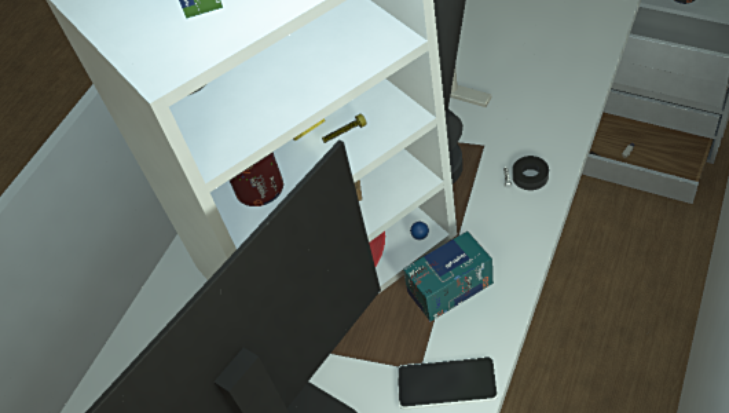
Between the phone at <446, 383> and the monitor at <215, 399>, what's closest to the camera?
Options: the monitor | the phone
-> the monitor
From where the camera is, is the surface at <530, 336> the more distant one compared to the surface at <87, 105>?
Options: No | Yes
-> Yes
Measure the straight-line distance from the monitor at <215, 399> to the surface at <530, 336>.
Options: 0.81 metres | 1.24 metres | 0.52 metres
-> 1.24 metres
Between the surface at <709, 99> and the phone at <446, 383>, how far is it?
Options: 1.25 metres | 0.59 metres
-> 1.25 metres
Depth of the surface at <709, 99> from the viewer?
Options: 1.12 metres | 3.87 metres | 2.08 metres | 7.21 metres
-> 2.08 metres
